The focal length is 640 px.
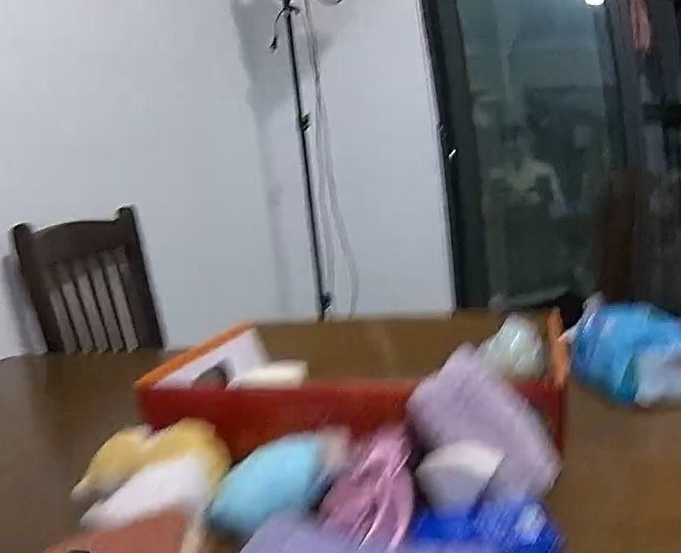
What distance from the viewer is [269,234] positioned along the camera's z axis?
2.19 m

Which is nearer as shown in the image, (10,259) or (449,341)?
(449,341)

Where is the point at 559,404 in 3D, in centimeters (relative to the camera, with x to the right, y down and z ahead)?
(14.5, 7.9, 39.7)

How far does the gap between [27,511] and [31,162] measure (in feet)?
2.97

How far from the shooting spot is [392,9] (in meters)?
1.98

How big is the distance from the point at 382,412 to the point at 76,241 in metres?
0.95

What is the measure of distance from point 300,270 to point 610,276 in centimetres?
102.5

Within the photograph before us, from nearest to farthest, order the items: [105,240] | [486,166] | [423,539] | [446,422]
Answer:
[423,539], [446,422], [105,240], [486,166]

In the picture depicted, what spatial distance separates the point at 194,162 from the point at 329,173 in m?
0.49

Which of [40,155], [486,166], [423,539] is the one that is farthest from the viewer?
[486,166]

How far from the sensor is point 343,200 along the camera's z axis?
6.864ft

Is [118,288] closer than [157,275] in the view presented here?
Yes

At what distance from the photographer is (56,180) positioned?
1.21 m

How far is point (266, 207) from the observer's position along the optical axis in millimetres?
2186

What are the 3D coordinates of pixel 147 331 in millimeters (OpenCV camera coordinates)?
(-430, 114, 1379)

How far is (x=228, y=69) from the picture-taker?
1.99 meters

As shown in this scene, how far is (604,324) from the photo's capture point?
23.39 inches

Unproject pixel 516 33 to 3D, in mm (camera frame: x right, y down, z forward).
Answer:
(592, -842, 2005)

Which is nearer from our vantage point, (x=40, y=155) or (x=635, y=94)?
(x=40, y=155)

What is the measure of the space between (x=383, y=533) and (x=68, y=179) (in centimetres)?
116.8

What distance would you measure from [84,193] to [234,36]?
3.256ft

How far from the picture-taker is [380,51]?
2005 millimetres

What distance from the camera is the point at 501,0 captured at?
6.539ft
